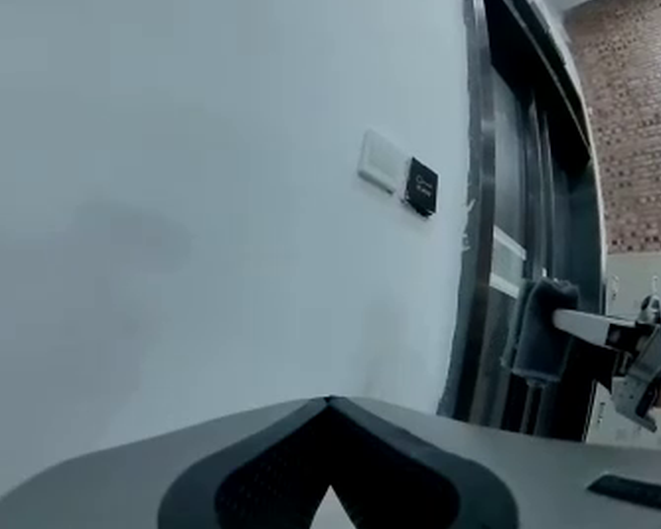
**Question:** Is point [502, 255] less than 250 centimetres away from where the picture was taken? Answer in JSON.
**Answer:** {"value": true}

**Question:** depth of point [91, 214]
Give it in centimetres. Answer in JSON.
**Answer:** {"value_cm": 24.6}

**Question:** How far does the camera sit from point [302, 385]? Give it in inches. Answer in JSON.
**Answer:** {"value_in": 14.8}

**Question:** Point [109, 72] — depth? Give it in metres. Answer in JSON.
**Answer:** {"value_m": 0.243}

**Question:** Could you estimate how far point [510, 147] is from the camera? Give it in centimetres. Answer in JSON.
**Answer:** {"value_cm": 119.7}

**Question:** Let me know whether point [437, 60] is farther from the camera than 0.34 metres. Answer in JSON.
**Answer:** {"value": true}

